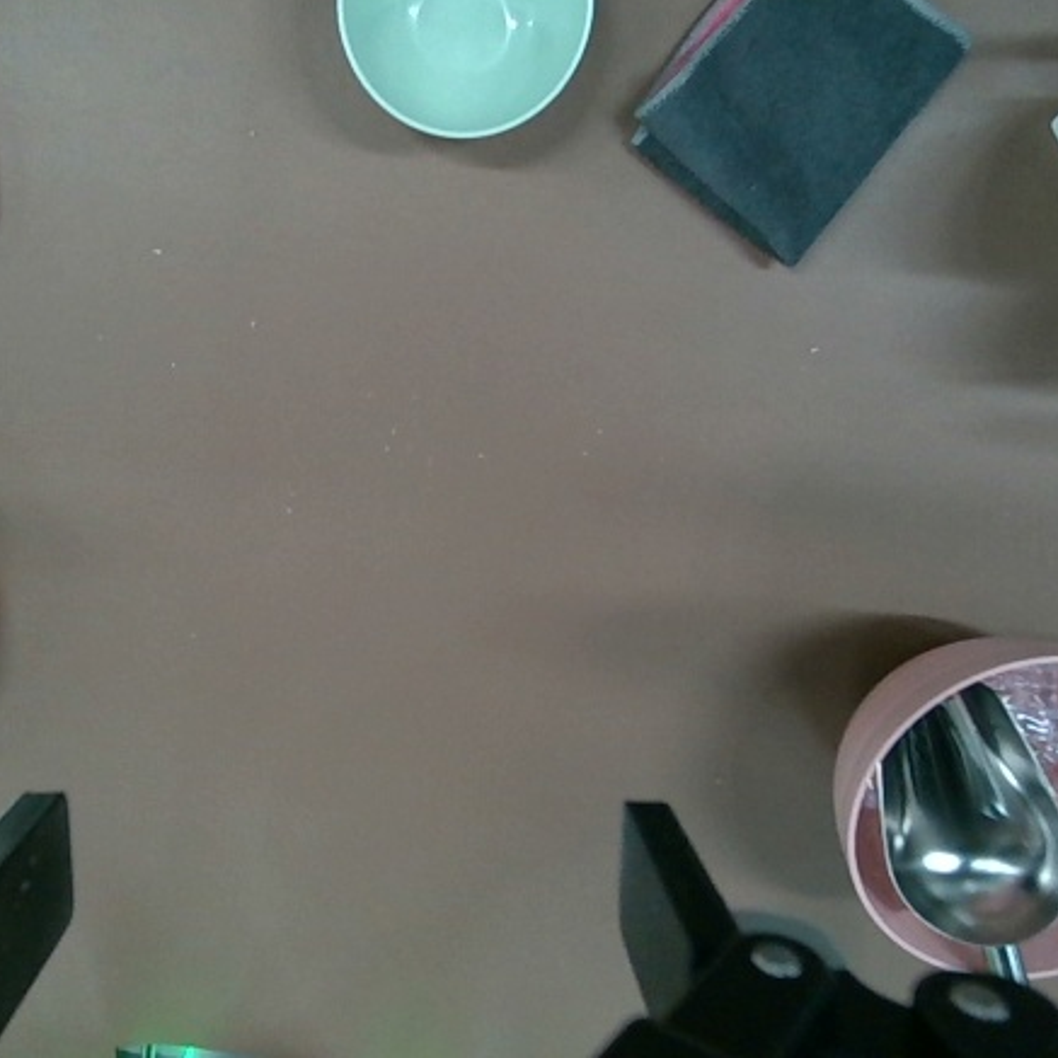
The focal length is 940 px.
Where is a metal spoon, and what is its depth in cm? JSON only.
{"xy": [976, 834], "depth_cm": 51.9}
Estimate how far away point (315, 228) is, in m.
0.518
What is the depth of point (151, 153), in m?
0.511
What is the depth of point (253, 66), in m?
0.498
